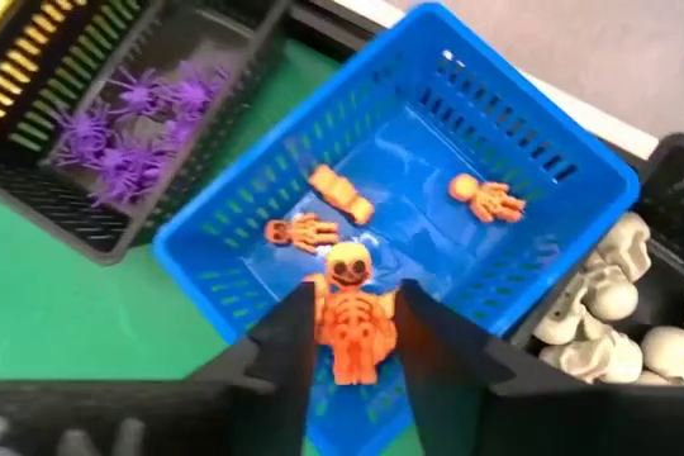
Considering only the image's vertical axis, the way the blue bin at (480, 165) lies from the orange skeleton at (350, 316) is up.
On the horizontal axis of the image, the blue bin at (480, 165) is positioned relative to the gripper on the right.
The side of the image the orange skeleton at (350, 316) must move toward to reach the blue bin at (480, 165) is the right.
